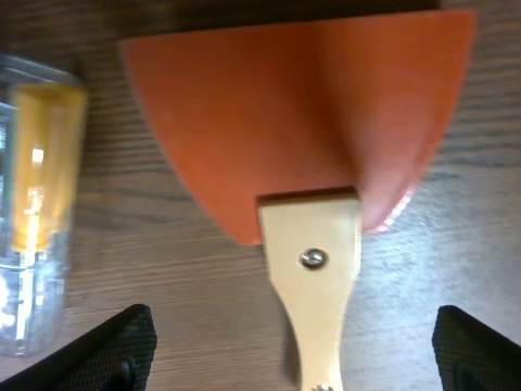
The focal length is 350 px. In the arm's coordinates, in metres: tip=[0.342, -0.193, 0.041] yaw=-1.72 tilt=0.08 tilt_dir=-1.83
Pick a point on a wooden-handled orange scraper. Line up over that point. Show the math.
Wooden-handled orange scraper: pixel (296, 109)
Spot straight below the gripper: (285, 252)
Offset right in the image: about 0.004 m
Offset up in the image: about 0.050 m
Image right, in the arm's axes = (cos(yaw), sin(yaw)) = (cos(-1.72), sin(-1.72)) = (-0.149, -0.989)
Image up, in the arm's axes = (-sin(yaw), cos(yaw)) = (0.989, -0.149)
Move = offset right * image right + offset up * image up = 0.004 * (-0.149, -0.989) + 0.050 * (0.989, -0.149) = (0.049, -0.011) m
New position = tip + move = (0.342, -0.193) + (0.049, -0.011) = (0.391, -0.204) m
Length of the move = sqrt(0.049^2 + (-0.011)^2) = 0.050 m
Lined up already (within 0.02 m)? 0.050 >= 0.02, so no
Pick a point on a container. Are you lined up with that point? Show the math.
Container: pixel (16, 99)
Spot straight below the gripper: (285, 252)
Offset right in the image: about -0.076 m
Offset up in the image: about 0.054 m
Image right, in the arm's axes = (cos(yaw), sin(yaw)) = (cos(-1.72), sin(-1.72)) = (-0.149, -0.989)
Image up, in the arm's axes = (-sin(yaw), cos(yaw)) = (0.989, -0.149)
Move = offset right * image right + offset up * image up = -0.076 * (-0.149, -0.989) + 0.054 * (0.989, -0.149) = (0.065, 0.067) m
New position = tip + move = (0.342, -0.193) + (0.065, 0.067) = (0.407, -0.126) m
Length of the move = sqrt(0.065^2 + 0.067^2) = 0.093 m
Lined up (within 0.02 m)? 0.093 >= 0.02, so no
